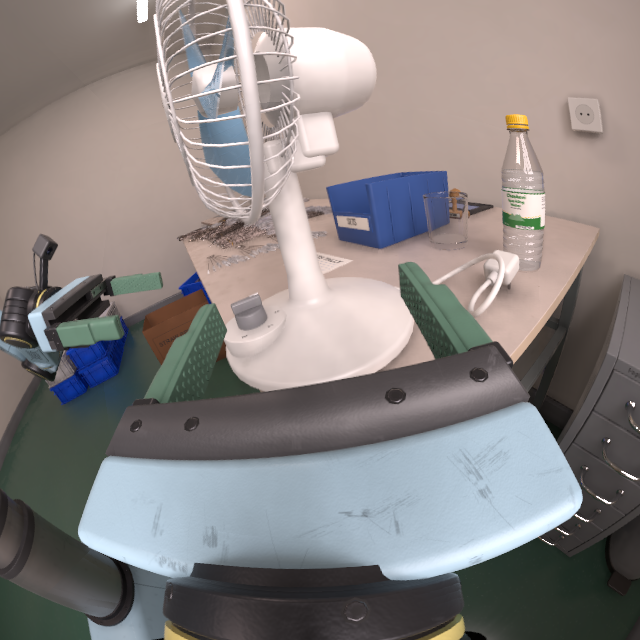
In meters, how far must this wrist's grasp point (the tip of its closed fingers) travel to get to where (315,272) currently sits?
0.121

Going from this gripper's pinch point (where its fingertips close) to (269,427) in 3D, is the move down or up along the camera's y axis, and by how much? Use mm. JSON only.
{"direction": "down", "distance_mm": 36}

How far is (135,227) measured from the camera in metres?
2.285

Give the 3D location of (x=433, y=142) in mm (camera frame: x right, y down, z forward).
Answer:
(388, -608, 770)

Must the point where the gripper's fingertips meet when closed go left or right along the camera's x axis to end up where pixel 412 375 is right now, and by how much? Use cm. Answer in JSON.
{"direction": "right", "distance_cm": 2.9}

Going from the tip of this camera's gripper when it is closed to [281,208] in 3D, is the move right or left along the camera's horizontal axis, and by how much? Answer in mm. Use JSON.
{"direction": "left", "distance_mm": 27}

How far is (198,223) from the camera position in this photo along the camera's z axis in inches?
102.89

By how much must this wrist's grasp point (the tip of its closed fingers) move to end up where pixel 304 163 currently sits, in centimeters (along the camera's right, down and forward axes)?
(-0.7, -12.6, 6.8)

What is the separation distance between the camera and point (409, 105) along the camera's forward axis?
75.5 cm

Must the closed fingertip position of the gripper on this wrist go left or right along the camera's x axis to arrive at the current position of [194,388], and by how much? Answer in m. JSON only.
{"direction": "left", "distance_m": 0.047}

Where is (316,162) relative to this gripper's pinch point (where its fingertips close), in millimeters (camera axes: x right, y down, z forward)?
(4, -130, 72)

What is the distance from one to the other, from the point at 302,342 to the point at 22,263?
11.301 ft

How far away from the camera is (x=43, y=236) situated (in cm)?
20.4

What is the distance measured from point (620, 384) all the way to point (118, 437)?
1.821 feet

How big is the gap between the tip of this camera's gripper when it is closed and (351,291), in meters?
0.153

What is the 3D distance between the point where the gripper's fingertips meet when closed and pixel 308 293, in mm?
119

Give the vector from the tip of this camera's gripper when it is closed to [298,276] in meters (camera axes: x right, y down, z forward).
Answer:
(-0.014, -0.030, 0.113)

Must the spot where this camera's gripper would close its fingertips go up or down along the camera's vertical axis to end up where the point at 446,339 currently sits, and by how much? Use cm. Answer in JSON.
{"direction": "down", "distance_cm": 1.9}

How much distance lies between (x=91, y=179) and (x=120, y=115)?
2.328 feet

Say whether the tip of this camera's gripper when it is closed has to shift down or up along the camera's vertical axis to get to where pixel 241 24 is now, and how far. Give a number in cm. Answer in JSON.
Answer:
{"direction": "up", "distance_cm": 12.1}
